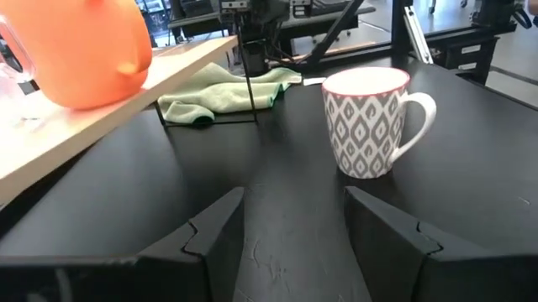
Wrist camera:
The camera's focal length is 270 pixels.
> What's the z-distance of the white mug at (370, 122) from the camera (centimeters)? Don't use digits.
Twenty-six centimetres.
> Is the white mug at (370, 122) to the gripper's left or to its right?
Right.
